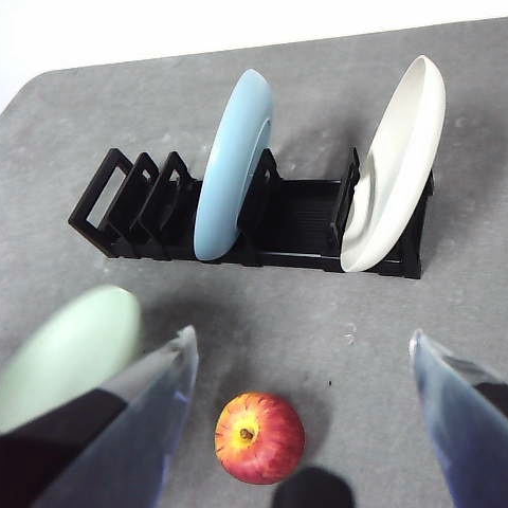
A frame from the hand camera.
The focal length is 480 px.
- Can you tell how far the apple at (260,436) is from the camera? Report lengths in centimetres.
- Around 37.1 centimetres.
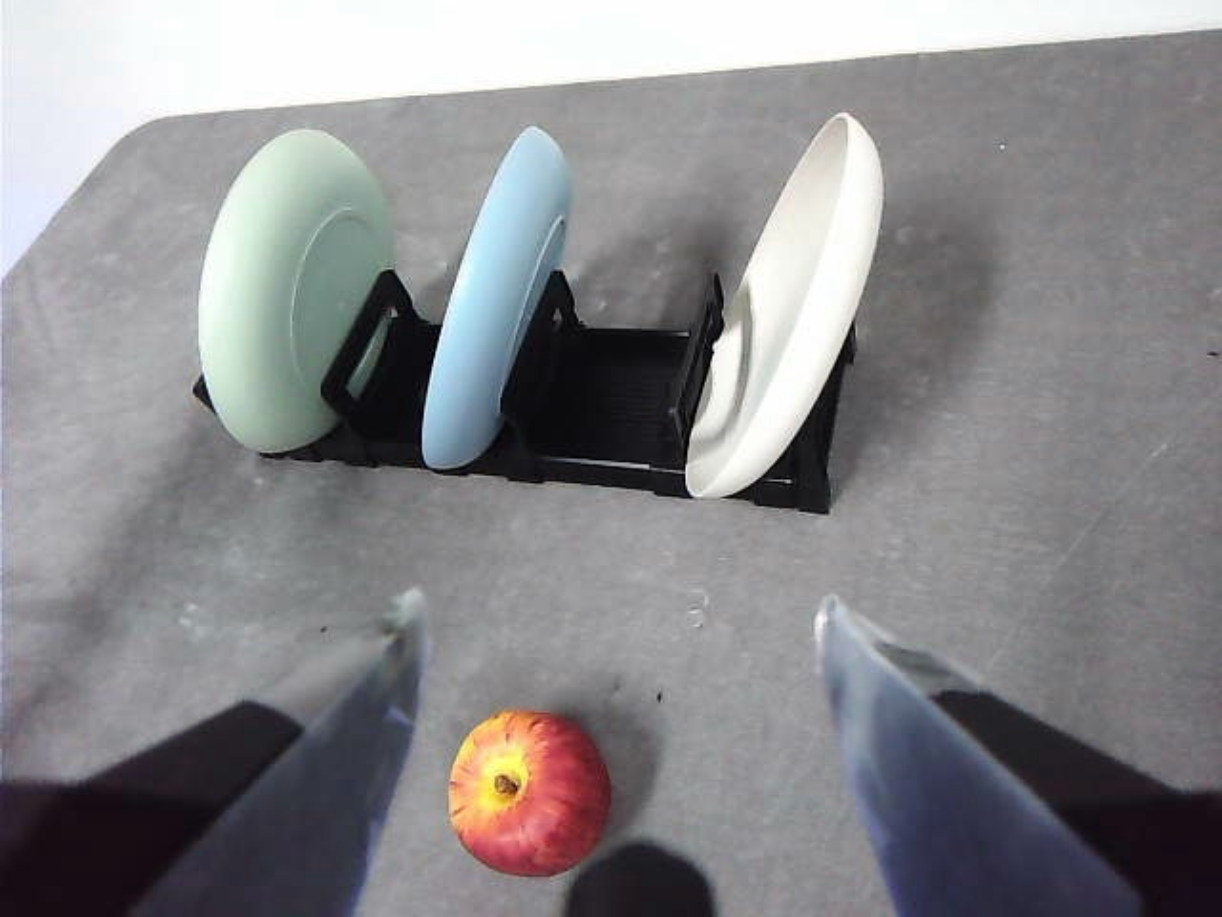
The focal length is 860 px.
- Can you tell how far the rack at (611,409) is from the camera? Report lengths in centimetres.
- Around 54.7 centimetres.
